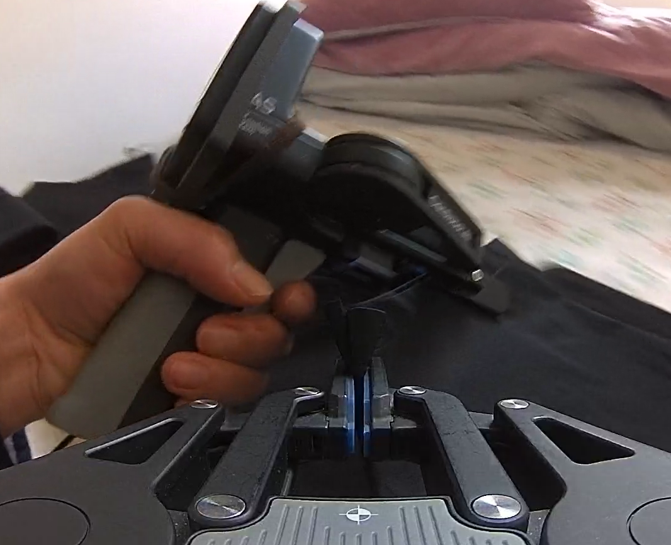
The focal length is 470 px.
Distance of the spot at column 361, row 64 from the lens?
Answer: 83.5 centimeters
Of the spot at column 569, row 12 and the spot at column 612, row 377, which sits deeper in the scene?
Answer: the spot at column 569, row 12
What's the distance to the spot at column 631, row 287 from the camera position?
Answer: 33.0 centimeters
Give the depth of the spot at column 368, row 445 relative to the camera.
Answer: 9.5 centimeters
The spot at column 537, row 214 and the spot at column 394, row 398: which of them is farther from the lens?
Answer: the spot at column 537, row 214
